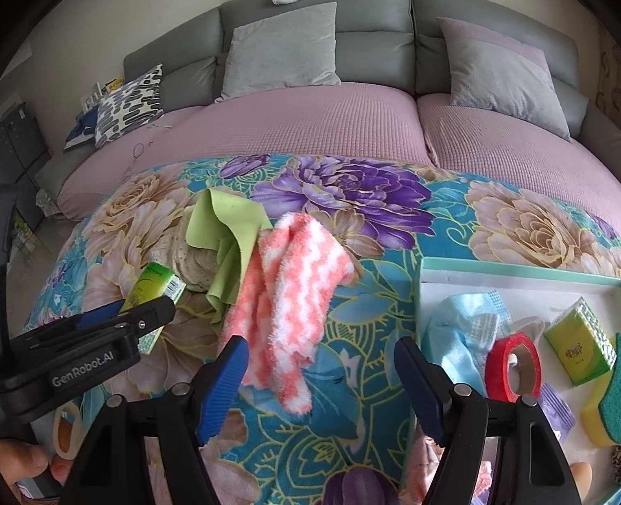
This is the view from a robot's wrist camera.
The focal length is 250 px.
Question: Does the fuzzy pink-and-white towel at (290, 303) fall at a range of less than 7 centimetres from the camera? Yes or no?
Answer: no

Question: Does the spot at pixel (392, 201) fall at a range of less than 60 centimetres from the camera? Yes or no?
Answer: yes

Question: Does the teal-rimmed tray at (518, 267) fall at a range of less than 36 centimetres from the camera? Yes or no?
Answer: yes

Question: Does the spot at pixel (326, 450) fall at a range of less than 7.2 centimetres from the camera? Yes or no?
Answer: no

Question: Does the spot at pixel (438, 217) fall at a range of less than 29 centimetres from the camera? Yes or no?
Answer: yes

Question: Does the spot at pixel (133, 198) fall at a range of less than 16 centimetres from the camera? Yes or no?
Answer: no

